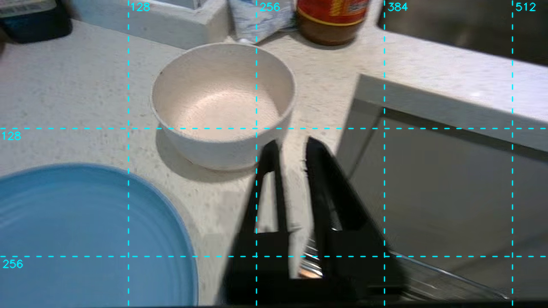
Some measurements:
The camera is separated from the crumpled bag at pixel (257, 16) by 35.0 cm.
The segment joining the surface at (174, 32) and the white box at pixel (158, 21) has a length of 2.5 cm.
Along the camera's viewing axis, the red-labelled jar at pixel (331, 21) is 33.7 cm out.
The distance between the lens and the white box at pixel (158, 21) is 35.7 cm.
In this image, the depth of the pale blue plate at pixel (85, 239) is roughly 21.1 cm.
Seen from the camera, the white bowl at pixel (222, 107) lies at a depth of 29.7 cm.
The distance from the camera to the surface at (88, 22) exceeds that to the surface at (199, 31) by 6.5 cm.
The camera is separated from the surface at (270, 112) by 29.1 cm.
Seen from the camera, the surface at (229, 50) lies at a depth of 28.0 cm.
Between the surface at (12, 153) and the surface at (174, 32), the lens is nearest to the surface at (12, 153).
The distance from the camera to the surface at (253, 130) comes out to 27.5 cm.
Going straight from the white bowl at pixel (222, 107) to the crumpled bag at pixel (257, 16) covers 13.9 cm.
